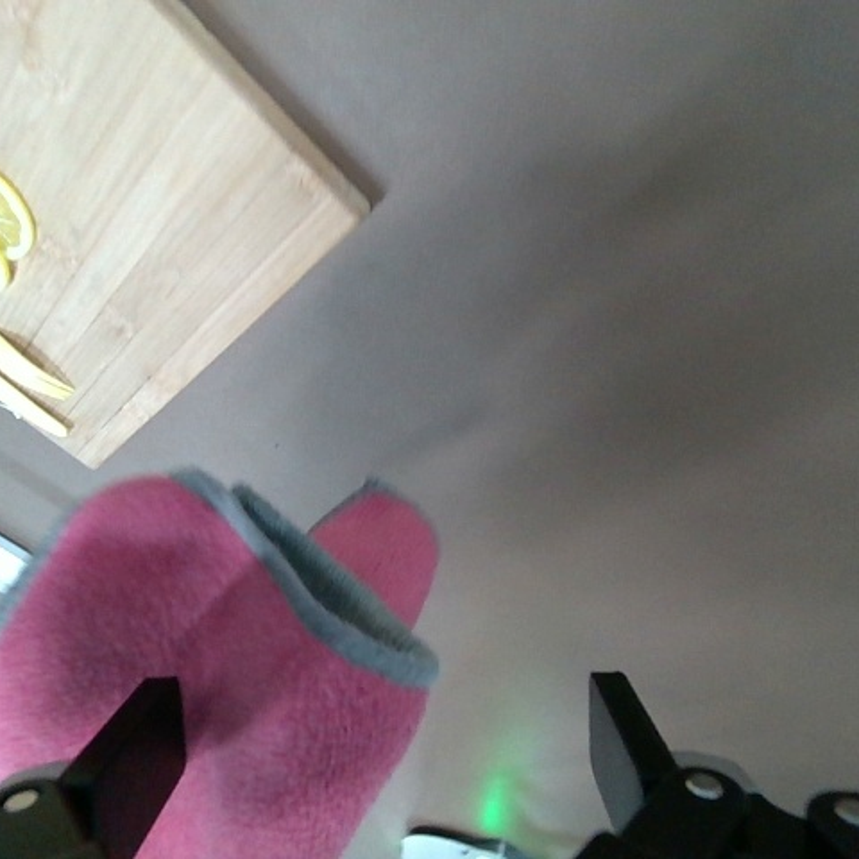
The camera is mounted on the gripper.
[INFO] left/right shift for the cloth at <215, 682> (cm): 4 to the left
